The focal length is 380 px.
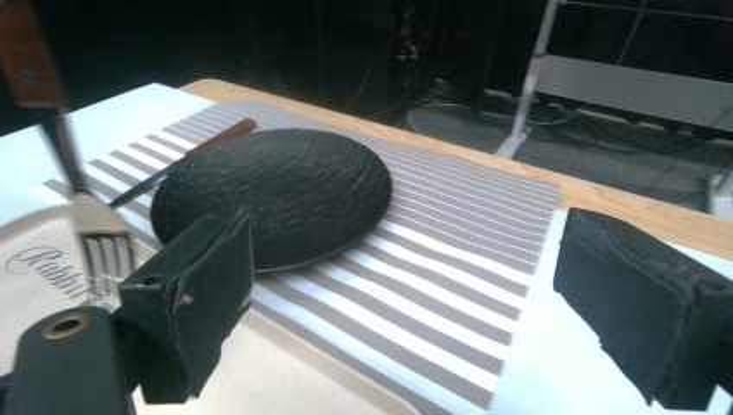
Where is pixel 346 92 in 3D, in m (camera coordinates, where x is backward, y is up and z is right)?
(-1.594, 0.493, -0.078)

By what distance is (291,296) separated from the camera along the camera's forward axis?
26.8cm

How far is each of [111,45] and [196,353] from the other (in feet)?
4.10

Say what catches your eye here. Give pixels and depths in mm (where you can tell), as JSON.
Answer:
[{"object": "fork", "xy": [94, 251]}, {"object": "plate", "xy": [279, 194], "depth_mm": 346}]

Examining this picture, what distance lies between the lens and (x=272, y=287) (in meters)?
0.27

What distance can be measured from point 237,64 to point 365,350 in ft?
4.72

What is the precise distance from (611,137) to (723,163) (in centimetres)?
41.3

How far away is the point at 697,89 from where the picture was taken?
1226 mm

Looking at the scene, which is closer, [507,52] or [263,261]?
[263,261]

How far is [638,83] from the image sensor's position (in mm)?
1316

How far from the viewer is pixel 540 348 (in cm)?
23.7

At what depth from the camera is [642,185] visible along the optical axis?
1.43 meters

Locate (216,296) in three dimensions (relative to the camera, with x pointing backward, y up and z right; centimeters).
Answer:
(-7.4, -1.7, -2.9)

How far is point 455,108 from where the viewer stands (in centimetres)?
196.7

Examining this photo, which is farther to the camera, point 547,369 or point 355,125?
point 355,125

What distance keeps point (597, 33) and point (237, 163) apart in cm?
171.2

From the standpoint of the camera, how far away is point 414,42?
5.899 ft
